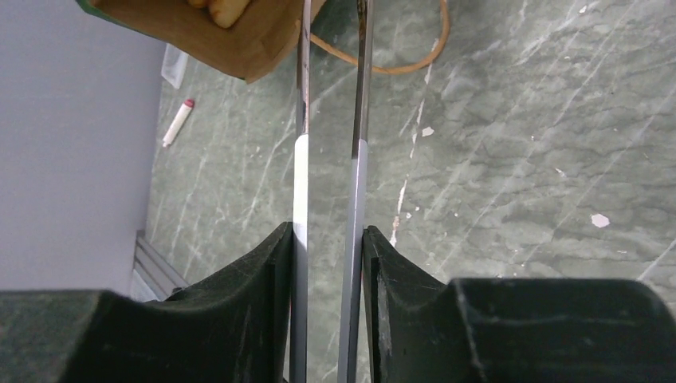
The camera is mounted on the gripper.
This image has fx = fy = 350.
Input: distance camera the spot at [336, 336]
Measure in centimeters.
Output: 29.2 centimeters
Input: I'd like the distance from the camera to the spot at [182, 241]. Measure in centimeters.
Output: 50.0 centimeters
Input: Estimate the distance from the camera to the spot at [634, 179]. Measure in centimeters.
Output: 16.4 centimeters
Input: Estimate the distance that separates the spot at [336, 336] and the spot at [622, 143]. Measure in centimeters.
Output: 23.9 centimeters
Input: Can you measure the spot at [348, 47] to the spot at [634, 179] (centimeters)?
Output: 21.8 centimeters
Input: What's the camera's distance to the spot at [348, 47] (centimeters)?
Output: 29.1 centimeters
